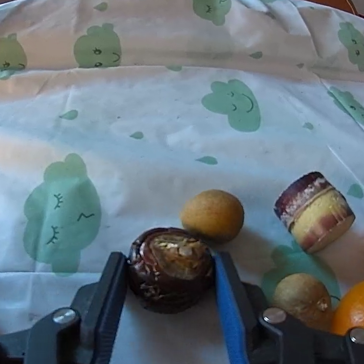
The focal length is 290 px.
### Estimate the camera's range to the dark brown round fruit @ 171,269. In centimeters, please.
10.7 cm

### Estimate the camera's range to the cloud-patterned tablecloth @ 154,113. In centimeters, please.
20.4 cm

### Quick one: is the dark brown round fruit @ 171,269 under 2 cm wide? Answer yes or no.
no

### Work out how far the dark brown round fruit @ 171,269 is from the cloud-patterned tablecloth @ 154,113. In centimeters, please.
12.8 cm

